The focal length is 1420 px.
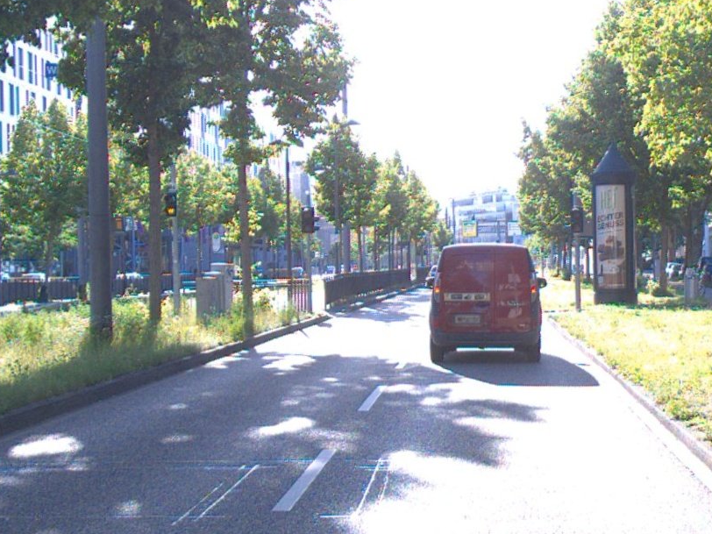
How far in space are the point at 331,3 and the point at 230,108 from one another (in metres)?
3.50

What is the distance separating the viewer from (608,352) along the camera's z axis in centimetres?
2182

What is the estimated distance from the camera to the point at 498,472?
10.4m

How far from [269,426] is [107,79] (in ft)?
33.0

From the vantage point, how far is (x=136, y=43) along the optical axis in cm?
2421

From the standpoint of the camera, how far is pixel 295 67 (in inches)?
1318

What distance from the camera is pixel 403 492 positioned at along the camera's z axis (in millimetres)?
9541

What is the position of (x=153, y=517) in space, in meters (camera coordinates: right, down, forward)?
(-1.21, 1.43, 8.69)

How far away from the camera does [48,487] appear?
996 centimetres

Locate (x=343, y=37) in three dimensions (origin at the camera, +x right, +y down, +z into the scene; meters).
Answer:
(-0.30, -5.48, 35.74)

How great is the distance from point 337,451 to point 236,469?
122 centimetres

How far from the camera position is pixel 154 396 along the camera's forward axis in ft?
55.0

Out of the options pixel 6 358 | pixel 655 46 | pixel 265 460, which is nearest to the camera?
pixel 265 460

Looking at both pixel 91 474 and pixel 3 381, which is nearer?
pixel 91 474

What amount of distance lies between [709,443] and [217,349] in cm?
1310

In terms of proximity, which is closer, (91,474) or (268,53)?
(91,474)

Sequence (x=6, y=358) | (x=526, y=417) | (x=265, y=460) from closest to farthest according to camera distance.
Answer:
(x=265, y=460) < (x=526, y=417) < (x=6, y=358)

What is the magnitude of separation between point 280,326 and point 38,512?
21913 mm

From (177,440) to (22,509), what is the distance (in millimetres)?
3285

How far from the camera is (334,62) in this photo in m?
35.3

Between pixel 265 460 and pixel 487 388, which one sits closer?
pixel 265 460

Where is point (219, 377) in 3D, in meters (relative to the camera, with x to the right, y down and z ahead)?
(-1.80, 1.41, 19.31)

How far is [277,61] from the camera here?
119ft
